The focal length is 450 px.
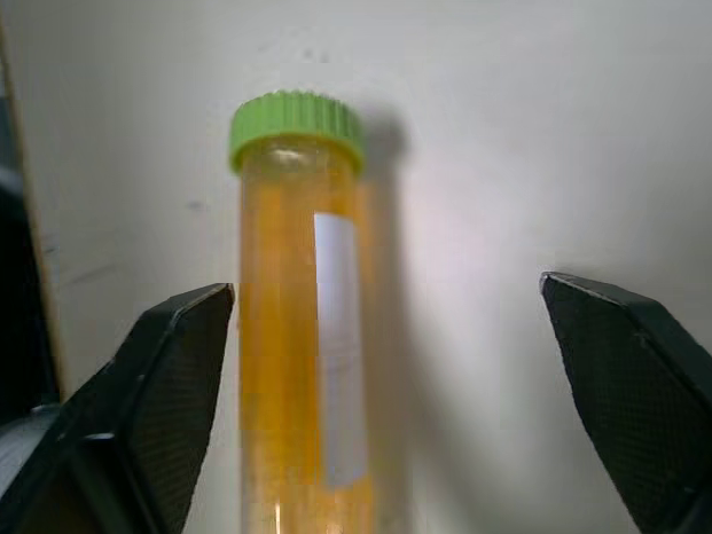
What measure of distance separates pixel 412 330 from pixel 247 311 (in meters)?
0.043

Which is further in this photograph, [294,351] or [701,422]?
[294,351]

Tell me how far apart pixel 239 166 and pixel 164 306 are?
0.048 metres

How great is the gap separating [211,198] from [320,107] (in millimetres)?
49

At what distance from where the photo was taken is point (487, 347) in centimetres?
11.2

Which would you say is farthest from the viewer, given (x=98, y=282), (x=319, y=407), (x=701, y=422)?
(x=98, y=282)

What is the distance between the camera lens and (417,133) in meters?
0.130

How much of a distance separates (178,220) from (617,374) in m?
0.119

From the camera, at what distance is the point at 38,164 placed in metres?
0.154

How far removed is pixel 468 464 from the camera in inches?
4.25

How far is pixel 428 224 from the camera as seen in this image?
4.85 inches

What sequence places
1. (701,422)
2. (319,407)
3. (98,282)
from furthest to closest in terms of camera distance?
(98,282), (319,407), (701,422)

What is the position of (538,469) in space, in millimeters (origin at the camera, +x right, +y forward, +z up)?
(41, 103, -46)

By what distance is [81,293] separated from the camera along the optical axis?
138mm

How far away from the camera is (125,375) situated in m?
0.061

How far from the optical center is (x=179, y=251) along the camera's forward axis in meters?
0.134

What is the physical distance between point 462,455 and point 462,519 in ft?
0.047

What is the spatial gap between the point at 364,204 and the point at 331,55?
5.2cm

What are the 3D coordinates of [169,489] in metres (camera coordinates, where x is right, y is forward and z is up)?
(-0.027, 0.065, -0.032)

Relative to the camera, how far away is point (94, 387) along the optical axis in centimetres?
6.0

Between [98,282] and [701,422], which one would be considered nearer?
[701,422]

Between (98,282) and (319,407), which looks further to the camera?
(98,282)

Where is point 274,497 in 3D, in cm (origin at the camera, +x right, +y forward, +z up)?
(-1.7, 9.2, -4.7)
